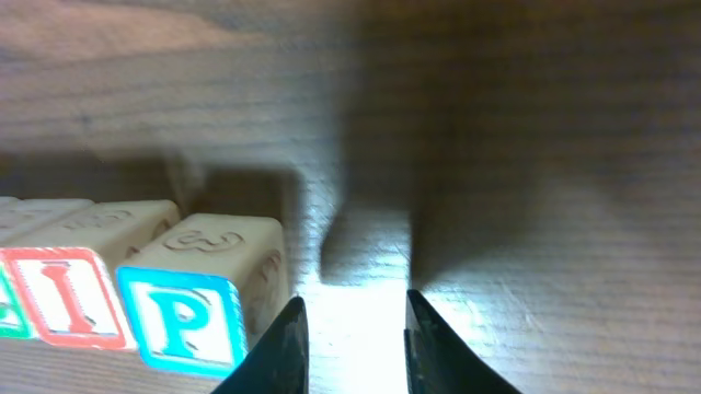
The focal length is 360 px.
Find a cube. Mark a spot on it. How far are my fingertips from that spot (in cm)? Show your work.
Where the fingertips would meet: pixel (346, 325), depth ≈ 9.5 cm
Cube: pixel (210, 266), depth ≈ 8.0 cm
Ahead = object depth - fingertip depth = 8.0 - 9.5 = -1.5 cm
Right of the fingertips ≈ -3.1 cm
Down from the fingertips ≈ -1.9 cm
Total distance = sqrt(ahead^2 + right^2 + down^2) = sqrt((-1.5)^2 + (-3.1)^2 + (-1.9)^2) = 3.9 cm
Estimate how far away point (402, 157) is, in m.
0.090
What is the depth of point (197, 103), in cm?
9.5
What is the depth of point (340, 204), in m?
0.098
